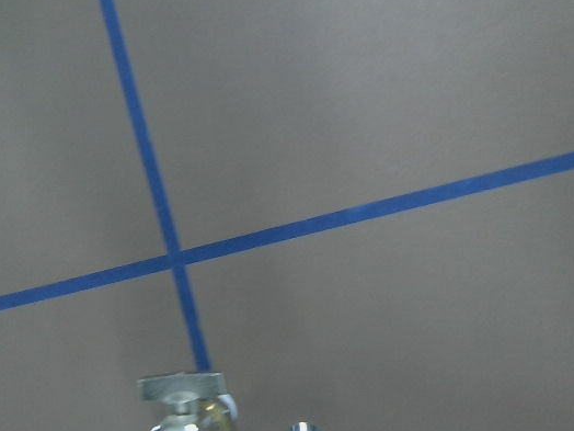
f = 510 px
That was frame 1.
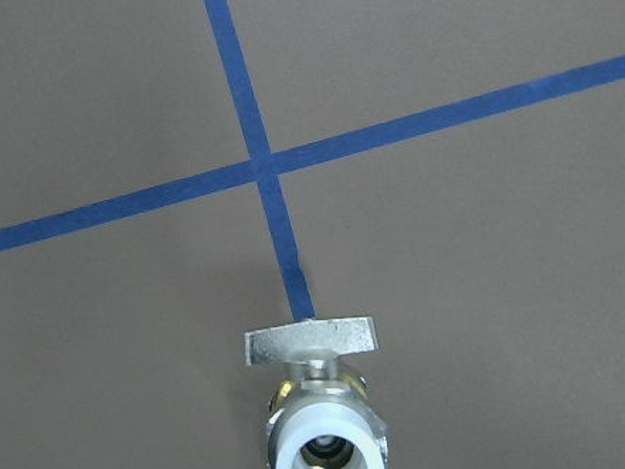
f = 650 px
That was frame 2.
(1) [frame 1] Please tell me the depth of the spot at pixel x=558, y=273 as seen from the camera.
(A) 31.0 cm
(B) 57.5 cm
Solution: A
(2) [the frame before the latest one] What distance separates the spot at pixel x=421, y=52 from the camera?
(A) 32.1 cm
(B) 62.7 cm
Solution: A
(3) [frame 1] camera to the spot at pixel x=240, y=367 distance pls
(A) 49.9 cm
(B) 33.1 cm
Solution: B
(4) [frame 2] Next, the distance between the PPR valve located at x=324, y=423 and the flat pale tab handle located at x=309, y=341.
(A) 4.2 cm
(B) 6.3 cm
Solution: A
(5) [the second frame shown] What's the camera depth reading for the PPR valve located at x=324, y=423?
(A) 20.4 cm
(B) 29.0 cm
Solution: A
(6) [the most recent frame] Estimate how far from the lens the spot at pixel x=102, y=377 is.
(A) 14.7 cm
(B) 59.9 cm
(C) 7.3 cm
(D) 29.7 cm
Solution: D
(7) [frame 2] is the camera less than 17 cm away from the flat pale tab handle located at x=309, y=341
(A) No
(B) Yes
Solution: A
